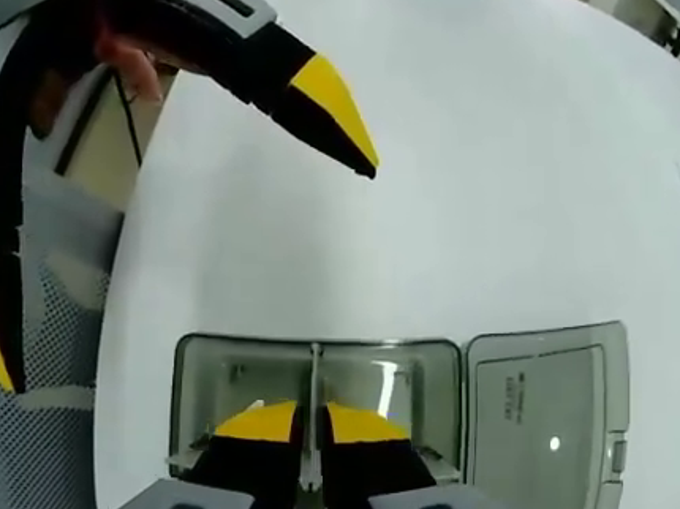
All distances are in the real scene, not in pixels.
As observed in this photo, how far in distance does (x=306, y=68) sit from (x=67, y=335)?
22.7cm

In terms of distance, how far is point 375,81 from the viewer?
0.245 meters

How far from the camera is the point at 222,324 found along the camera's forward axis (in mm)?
172

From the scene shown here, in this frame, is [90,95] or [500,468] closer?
[500,468]

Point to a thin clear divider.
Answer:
(313, 370)

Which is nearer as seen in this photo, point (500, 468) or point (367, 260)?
point (500, 468)

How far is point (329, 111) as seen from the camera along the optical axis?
0.109 meters

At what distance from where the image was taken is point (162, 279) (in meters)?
0.181

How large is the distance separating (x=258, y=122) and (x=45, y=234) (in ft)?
0.559

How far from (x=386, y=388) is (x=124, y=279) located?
0.170 metres

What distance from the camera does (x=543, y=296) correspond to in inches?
7.04

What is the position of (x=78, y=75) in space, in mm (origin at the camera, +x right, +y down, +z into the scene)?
(-132, -94, 114)

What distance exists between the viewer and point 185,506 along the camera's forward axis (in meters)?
0.046

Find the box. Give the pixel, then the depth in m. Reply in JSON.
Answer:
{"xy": [219, 377], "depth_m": 0.160}

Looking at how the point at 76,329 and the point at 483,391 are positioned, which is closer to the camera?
the point at 483,391

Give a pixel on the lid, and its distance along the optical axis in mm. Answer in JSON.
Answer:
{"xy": [547, 424], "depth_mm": 127}

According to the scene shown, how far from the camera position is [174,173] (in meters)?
0.210

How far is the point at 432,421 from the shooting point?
0.140 meters

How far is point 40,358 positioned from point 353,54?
1.151 ft

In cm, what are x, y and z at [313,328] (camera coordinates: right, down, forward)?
(-1.3, 3.8, 17.2)
